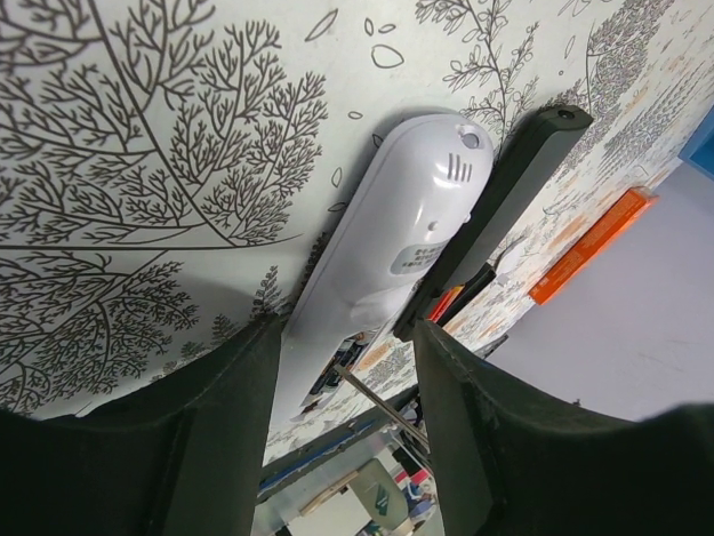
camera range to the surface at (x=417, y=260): 0.13 m
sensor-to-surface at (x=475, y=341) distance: 0.61 m
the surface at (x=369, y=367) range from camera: 0.30 m
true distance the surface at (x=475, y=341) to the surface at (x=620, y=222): 0.23 m
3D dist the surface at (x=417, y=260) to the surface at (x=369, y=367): 0.18 m
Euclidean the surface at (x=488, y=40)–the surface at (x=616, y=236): 0.49 m
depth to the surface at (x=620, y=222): 0.51 m
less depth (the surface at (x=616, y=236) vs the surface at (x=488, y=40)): the surface at (x=488, y=40)
